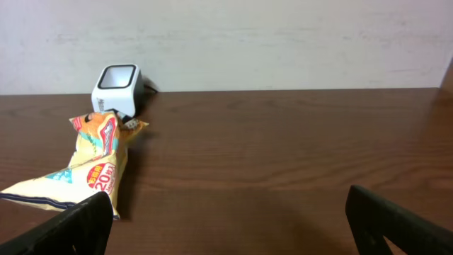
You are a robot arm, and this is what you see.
How far past the fingertips, in the pointing direction, is the snack bag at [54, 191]? I need it in centimeters. Digits only.
=> 13.1
Should the end effector go left or right so it's aligned with the snack bag?
=> left
